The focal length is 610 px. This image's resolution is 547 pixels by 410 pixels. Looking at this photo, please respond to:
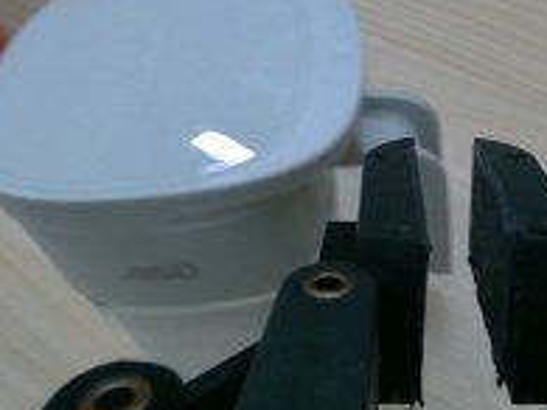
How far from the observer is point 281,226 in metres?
0.137

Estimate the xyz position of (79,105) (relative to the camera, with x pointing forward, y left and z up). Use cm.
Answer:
(14.4, 4.2, 2.2)

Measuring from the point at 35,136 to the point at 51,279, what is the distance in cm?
13.2

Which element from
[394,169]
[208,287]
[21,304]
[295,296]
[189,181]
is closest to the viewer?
[295,296]

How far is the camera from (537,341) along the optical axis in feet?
0.245

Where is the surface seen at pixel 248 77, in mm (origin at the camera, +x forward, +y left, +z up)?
(141, 5, 29)

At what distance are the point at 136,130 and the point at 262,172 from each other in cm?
3.1

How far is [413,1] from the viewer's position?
1.065ft

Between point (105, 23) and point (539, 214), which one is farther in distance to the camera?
point (105, 23)

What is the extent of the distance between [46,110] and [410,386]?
10.4cm

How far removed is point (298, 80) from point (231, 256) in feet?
0.140

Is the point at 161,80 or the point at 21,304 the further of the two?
the point at 21,304

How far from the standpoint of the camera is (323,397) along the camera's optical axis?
0.183 ft

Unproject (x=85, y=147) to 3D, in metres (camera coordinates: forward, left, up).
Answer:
(0.137, 0.038, 0.012)

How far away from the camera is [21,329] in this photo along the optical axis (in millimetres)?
249

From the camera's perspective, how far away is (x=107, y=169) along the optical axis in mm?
132

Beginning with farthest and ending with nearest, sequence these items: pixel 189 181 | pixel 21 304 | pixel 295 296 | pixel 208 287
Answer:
pixel 21 304 → pixel 208 287 → pixel 189 181 → pixel 295 296

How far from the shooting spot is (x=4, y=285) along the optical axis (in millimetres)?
262

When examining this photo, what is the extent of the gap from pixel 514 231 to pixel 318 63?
0.079m

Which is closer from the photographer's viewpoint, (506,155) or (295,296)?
(295,296)

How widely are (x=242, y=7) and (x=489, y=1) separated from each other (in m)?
0.214

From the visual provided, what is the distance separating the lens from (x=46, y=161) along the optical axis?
0.136 m

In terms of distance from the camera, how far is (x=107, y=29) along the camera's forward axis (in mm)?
158
